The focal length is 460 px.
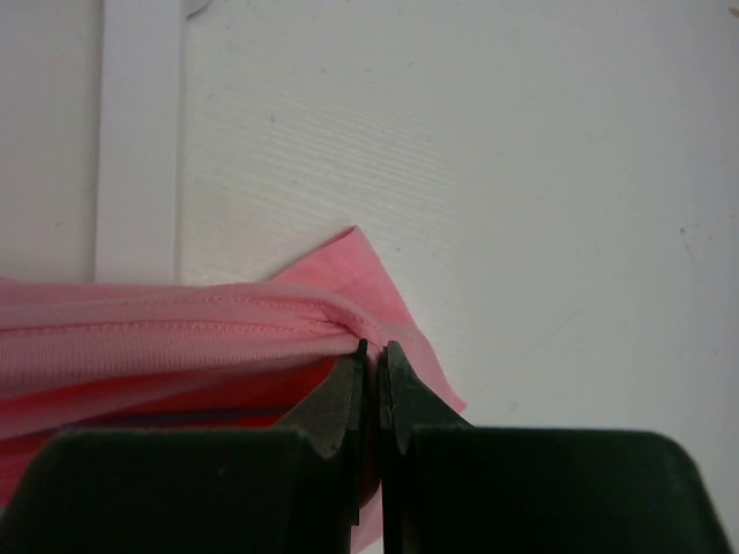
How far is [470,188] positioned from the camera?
10.51 inches

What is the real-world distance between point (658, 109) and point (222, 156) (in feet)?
1.07

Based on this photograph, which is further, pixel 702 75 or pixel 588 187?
pixel 702 75

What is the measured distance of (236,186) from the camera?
0.21 metres

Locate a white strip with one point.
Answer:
(140, 139)

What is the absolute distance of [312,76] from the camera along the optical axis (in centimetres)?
23.6

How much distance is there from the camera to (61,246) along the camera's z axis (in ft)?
0.60

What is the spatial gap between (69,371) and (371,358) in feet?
0.30

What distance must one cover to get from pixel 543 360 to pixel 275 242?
0.567 ft

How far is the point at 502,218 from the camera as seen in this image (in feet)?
0.90

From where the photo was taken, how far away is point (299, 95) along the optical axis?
23.2 cm

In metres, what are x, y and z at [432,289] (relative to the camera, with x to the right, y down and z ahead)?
(0.031, 0.005, 0.250)

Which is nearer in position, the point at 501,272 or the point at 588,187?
the point at 501,272

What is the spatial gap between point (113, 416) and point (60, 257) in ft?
0.24

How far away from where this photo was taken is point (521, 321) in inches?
10.66

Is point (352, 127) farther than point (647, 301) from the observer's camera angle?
No

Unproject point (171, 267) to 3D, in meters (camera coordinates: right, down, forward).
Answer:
(-0.082, -0.005, 0.183)

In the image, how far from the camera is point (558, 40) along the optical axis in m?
0.31
